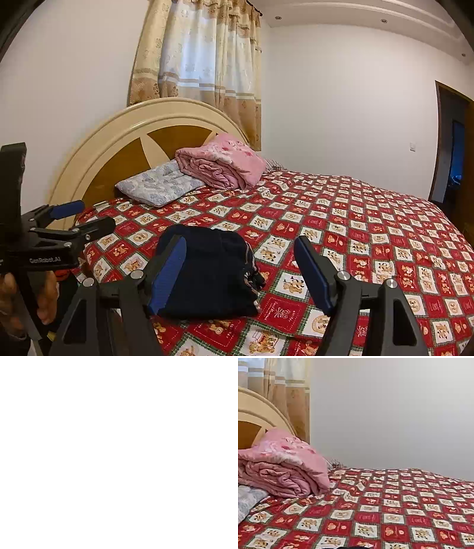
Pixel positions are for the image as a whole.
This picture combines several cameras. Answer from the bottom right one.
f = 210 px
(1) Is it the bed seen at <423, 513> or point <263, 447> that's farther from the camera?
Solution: point <263, 447>
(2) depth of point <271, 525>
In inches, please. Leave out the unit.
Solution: 24.7
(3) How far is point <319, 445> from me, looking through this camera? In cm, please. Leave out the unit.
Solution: 231.8
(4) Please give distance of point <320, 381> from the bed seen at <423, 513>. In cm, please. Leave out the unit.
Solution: 194.6
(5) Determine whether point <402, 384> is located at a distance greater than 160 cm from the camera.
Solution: Yes.
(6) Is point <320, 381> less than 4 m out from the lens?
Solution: Yes.
